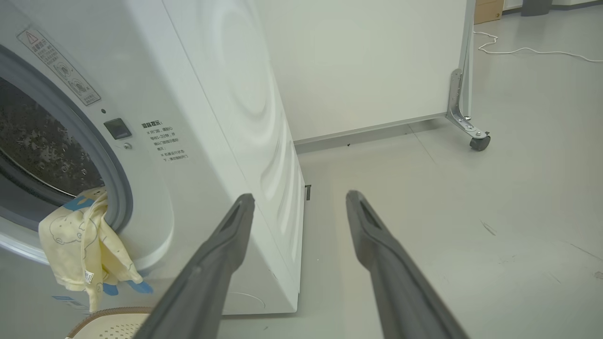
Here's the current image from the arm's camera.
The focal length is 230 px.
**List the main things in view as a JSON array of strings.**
["washing machine", "cloth", "basket", "wheeled board", "cable", "floor", "gripper fingers"]

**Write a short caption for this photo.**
A robot gripper faces the floor beside a front-loading washer with a cloth hanging from its opening.

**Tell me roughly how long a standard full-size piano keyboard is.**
A standard 88-key piano keyboard is roughly 1.2 metres long.

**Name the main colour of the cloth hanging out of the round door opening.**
Pale yellow

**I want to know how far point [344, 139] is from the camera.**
~94 centimetres

